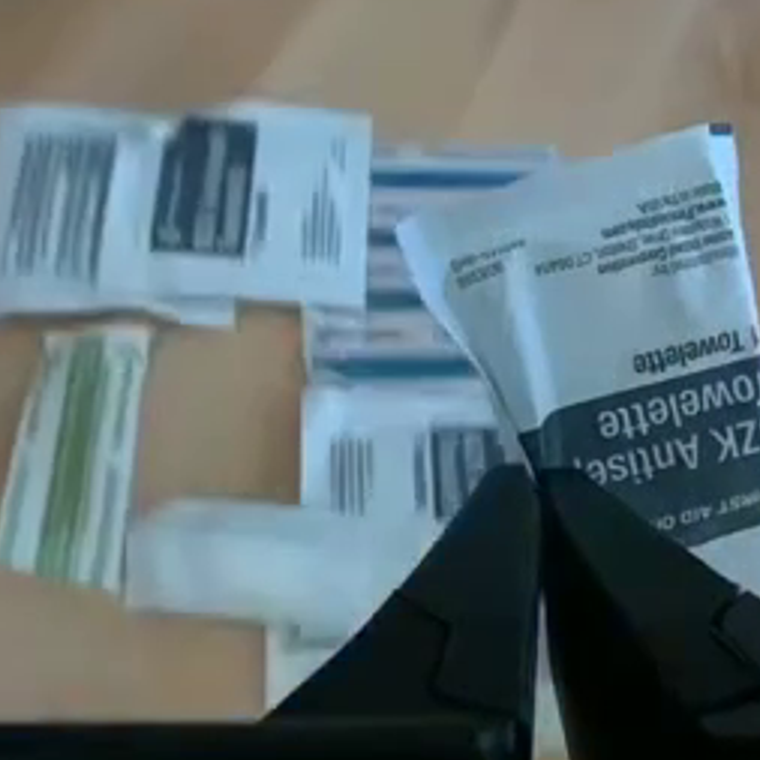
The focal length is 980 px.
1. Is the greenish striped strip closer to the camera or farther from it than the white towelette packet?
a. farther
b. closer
a
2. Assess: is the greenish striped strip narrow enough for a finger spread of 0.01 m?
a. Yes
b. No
b
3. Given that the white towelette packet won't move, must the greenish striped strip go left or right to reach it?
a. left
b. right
b
